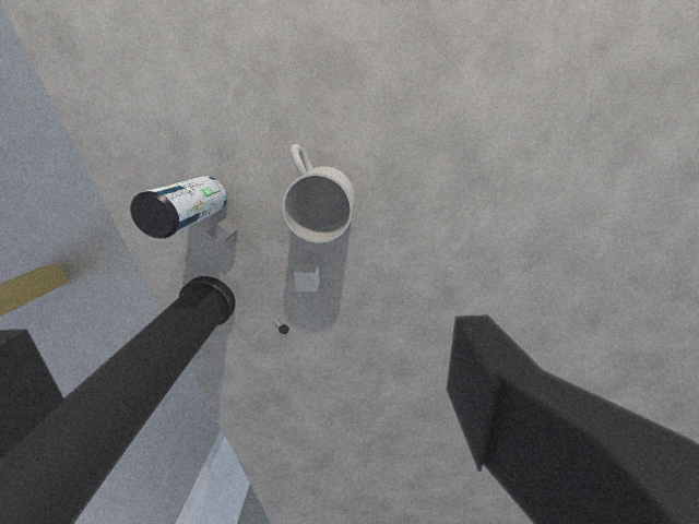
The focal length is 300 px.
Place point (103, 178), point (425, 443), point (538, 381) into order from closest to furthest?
point (538, 381) < point (103, 178) < point (425, 443)

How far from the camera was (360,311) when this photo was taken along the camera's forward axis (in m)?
0.515

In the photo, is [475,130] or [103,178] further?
[103,178]

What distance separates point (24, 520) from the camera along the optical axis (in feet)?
0.608

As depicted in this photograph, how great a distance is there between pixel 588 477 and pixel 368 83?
42.6 centimetres

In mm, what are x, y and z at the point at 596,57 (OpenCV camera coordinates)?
(298, -247, 360)

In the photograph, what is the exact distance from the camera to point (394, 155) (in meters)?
0.413

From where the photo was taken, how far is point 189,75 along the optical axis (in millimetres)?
386

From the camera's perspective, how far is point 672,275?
46.5cm

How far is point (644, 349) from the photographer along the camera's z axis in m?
0.520

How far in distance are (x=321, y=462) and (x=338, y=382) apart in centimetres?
24.2

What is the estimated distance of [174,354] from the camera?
36.0 centimetres

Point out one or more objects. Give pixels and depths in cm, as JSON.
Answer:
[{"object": "can", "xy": [177, 205], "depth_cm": 32.7}, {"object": "mug", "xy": [317, 201], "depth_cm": 43.9}, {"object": "key", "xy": [281, 326], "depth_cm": 53.0}, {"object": "block", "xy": [222, 230], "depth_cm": 43.7}, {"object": "cube", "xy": [307, 277], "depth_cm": 45.6}]

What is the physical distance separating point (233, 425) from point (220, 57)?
26.30 inches

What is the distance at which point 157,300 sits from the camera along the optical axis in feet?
1.719

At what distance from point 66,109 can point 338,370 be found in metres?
0.576

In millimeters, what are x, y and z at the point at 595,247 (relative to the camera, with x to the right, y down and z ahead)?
(373, -22, 452)

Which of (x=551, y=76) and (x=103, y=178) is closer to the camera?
(x=551, y=76)
